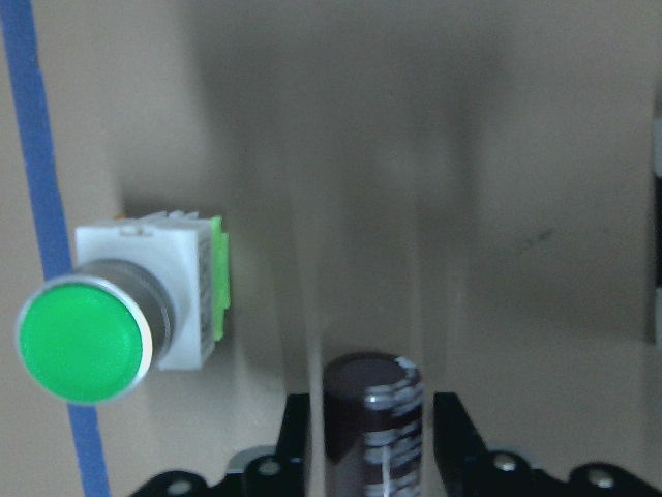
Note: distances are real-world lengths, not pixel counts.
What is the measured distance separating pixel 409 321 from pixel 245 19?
103mm

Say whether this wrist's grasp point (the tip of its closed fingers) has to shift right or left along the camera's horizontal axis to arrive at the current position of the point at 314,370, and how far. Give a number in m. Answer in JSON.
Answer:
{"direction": "left", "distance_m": 0.019}

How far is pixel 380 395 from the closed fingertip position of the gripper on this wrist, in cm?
3.2

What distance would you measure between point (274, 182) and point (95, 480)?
0.123 metres

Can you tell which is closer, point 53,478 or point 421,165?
point 421,165

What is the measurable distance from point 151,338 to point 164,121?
74 millimetres

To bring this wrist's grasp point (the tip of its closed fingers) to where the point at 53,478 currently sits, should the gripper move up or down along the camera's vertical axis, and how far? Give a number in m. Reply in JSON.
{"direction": "down", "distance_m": 0.023}

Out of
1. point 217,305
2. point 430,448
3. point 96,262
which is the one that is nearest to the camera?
point 96,262

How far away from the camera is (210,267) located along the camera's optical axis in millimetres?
128

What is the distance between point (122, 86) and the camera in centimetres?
14.0

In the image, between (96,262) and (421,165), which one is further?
(421,165)

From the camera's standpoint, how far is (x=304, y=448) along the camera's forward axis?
0.125 meters

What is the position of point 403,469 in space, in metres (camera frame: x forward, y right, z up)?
(0.138, 0.020, -0.064)

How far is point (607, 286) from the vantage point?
15.2 centimetres

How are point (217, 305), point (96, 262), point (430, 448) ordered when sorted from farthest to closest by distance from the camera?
point (430, 448) → point (217, 305) → point (96, 262)

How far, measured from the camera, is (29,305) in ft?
0.297

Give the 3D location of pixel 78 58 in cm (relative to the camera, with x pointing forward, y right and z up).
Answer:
(13.8, -7.4, 5.5)

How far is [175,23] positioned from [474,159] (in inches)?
3.75

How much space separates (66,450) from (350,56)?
0.527 feet

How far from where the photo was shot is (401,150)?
14.3 centimetres

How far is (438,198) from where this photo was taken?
146 millimetres

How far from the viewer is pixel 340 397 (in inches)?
5.41

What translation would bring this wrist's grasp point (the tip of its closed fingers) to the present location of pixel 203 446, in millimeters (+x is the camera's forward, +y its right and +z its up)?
(3, -57, -10)

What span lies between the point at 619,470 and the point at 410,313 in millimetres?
68

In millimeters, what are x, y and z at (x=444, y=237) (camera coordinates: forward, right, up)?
(148, 34, 3)

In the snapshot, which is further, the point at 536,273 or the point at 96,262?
the point at 536,273

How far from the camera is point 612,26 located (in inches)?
5.34
